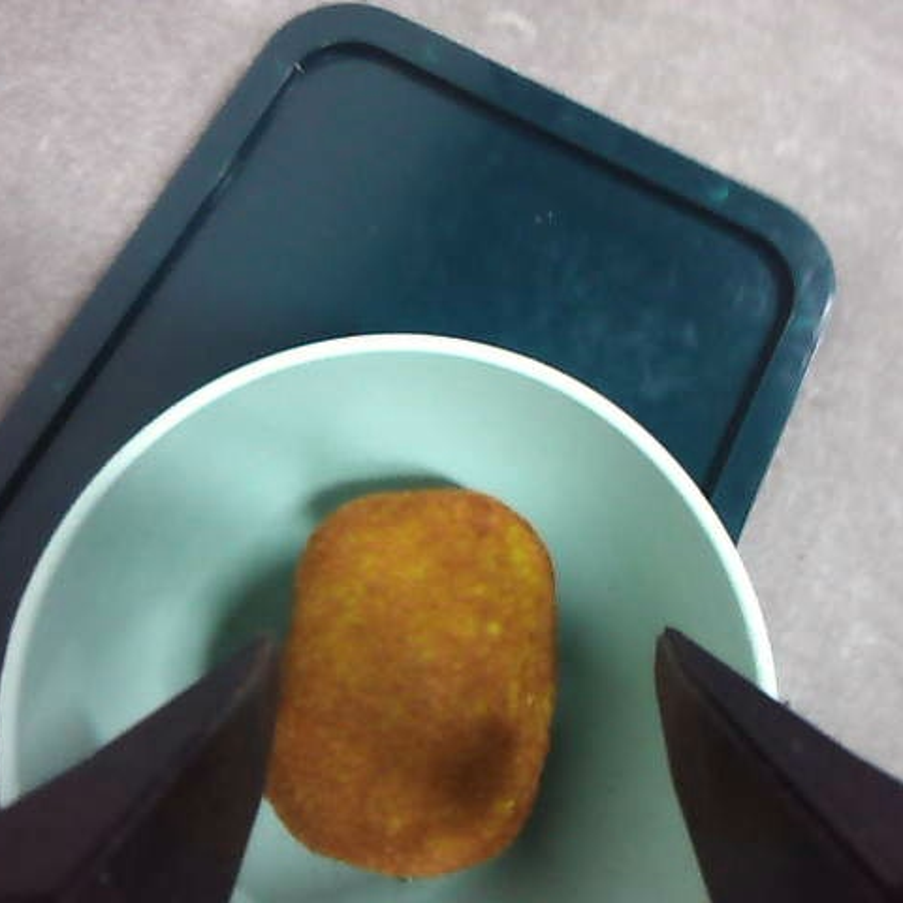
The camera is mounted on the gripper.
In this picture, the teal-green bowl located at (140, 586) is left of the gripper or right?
With the gripper as reference, the teal-green bowl located at (140, 586) sits to the left.
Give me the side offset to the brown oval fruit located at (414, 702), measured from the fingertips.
The lateral shift required before the jaws line up with the brown oval fruit located at (414, 702) is 1.1 cm left.
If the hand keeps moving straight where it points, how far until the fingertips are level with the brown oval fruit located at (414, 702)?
The along-axis distance from the fingertips to the brown oval fruit located at (414, 702) works out to 1.6 cm.
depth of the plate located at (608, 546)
Relative to the camera, the plate located at (608, 546) sits at a depth of 16.7 cm.
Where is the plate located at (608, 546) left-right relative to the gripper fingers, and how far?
To be in line with the plate located at (608, 546), the fingertips should slide 2.6 cm right.
